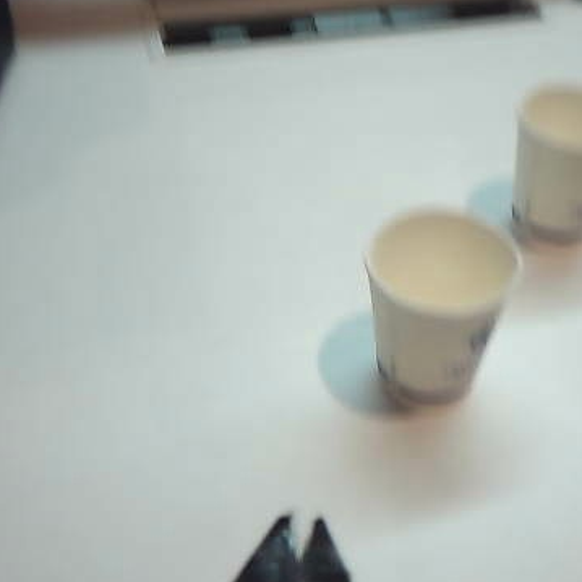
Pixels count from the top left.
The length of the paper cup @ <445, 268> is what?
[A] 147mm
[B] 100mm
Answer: [B] 100mm
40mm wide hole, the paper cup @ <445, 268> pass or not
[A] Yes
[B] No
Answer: [B] No
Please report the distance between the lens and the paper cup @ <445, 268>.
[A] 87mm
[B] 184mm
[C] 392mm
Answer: [C] 392mm
